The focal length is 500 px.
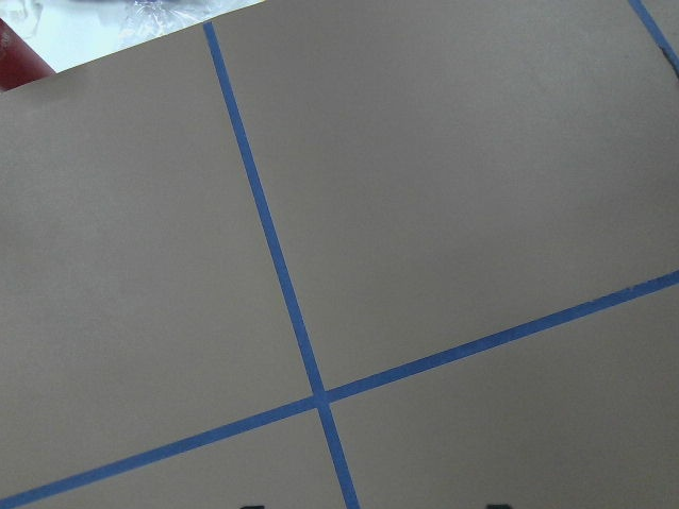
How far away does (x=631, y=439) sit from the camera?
1.219 feet

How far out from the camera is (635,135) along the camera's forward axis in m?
0.438

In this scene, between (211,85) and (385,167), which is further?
(211,85)

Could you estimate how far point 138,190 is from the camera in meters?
0.467

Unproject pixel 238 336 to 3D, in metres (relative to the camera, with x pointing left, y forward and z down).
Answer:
(0.085, 0.420, 0.070)

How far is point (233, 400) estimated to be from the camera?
0.406 m

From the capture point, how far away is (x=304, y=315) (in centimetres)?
42.0

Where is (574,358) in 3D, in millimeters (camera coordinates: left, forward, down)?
(-186, 391, 83)

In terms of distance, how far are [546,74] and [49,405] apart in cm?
53.1

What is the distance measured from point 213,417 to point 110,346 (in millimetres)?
111

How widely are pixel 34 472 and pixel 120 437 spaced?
7.7 centimetres

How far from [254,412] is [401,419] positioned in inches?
4.66

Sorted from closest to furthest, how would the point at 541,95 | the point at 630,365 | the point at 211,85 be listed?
the point at 630,365
the point at 541,95
the point at 211,85

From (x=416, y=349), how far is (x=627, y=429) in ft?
0.552

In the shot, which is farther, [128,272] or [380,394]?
[128,272]

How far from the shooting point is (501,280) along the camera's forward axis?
1.355 feet

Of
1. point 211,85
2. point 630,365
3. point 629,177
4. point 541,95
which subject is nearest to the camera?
point 630,365

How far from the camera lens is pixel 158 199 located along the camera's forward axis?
463mm

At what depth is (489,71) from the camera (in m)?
0.468

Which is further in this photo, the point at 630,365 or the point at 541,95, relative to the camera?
the point at 541,95

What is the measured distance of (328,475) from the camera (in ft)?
1.260

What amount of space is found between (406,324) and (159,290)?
218mm

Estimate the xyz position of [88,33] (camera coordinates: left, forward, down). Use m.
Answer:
(0.321, 0.635, -0.284)
